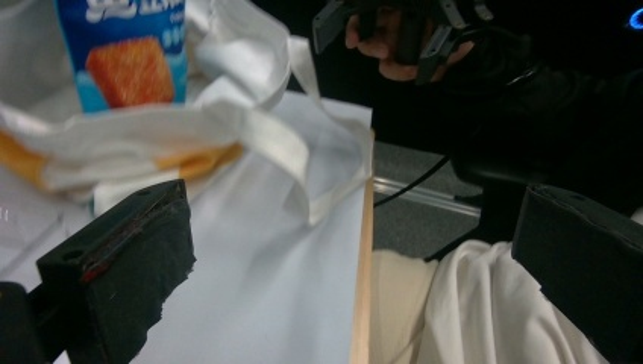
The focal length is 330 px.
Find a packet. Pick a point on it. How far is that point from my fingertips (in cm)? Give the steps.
Where the fingertips would meet: pixel (349, 204), depth ≈ 11.4 cm
Packet: pixel (123, 34), depth ≈ 29.0 cm
Forward = object depth - fingertip depth = 29.0 - 11.4 = 17.6 cm
Right of the fingertips ≈ -18.6 cm
Down from the fingertips ≈ -13.9 cm
Straight-line distance = sqrt(forward^2 + right^2 + down^2) = sqrt(17.6^2 + (-18.6)^2 + (-13.9)^2) = 29.1 cm
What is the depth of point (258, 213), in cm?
31.1
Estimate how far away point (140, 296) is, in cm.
6.7
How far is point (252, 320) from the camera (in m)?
0.232
